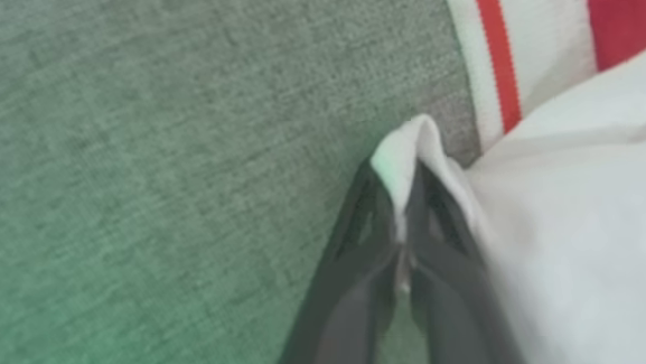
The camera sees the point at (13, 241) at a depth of 3.3 inches.
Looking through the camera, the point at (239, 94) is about 3.0 inches away.
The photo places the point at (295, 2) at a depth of 2.9 inches.
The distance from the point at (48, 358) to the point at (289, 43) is 2.3 inches.
